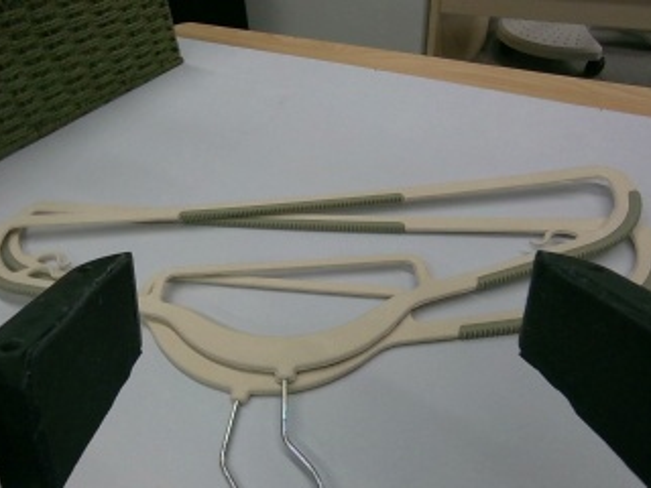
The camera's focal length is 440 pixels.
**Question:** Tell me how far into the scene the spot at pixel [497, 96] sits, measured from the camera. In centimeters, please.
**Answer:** It's 38.8cm away.

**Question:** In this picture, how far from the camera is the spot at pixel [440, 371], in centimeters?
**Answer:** Somewhere near 20.9cm.

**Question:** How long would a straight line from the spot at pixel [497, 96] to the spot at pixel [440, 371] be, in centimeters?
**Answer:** Roughly 27.3cm.

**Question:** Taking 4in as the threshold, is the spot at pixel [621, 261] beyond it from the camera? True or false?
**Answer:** true

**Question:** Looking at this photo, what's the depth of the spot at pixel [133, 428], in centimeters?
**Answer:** Approximately 19.6cm.

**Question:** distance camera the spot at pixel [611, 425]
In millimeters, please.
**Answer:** It's about 80mm away.

